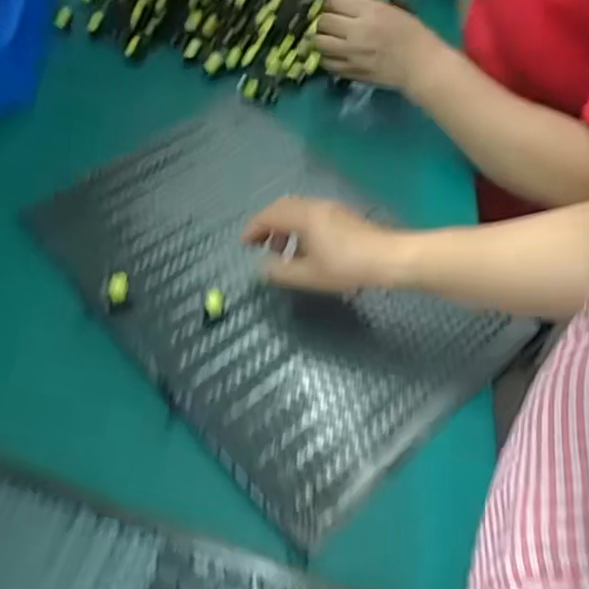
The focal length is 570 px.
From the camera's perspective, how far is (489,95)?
52.3 centimetres

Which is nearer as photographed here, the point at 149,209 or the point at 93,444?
the point at 93,444

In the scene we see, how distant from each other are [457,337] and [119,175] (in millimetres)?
368

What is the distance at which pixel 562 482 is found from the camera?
20.3 cm

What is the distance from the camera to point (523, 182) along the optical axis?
0.542 meters

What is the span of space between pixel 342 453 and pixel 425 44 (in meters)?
0.381

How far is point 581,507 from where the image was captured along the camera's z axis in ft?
0.626

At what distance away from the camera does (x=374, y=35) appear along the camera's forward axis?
55.0 centimetres

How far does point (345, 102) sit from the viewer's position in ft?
2.164

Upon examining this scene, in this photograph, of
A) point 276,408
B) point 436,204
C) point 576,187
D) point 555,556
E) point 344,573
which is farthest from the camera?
point 436,204

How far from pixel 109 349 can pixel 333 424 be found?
0.625 ft

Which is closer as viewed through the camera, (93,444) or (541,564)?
(541,564)

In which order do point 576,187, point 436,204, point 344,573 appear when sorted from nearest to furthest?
point 344,573, point 576,187, point 436,204

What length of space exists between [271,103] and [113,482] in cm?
43.4

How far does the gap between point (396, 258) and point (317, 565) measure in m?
0.216

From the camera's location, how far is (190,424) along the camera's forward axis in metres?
0.437

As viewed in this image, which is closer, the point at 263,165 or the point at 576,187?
the point at 576,187

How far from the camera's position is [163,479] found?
0.445 meters

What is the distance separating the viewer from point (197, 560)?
0.376 metres

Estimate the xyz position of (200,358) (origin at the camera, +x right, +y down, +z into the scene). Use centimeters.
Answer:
(-7.8, 5.3, 47.2)

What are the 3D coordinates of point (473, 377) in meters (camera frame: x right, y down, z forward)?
(0.148, 0.069, 0.471)

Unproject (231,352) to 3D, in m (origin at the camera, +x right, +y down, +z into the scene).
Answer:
(-0.053, 0.048, 0.476)

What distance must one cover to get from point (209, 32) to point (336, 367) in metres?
0.458
